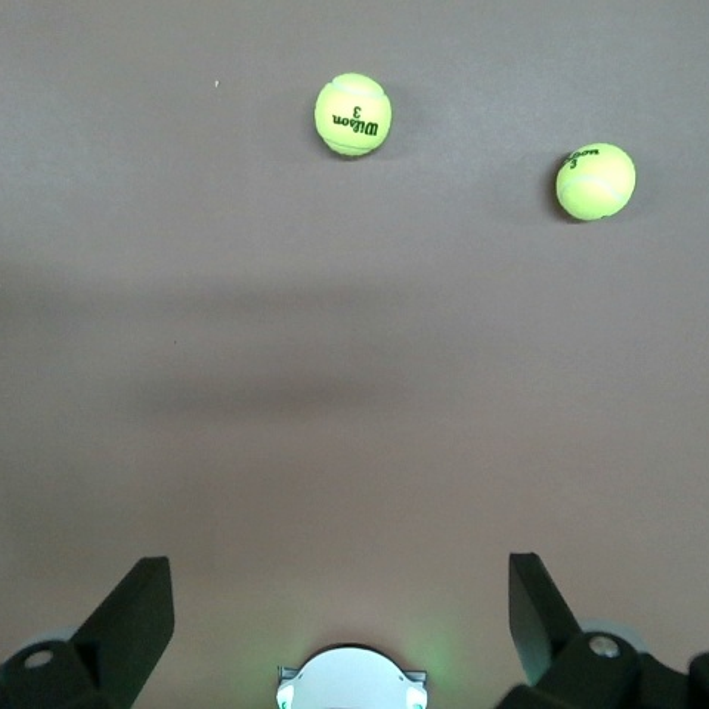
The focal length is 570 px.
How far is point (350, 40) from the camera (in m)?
0.525
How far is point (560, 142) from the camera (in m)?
0.543
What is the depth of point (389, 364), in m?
0.606
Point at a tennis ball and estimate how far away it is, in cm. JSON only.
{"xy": [353, 107], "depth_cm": 48.5}
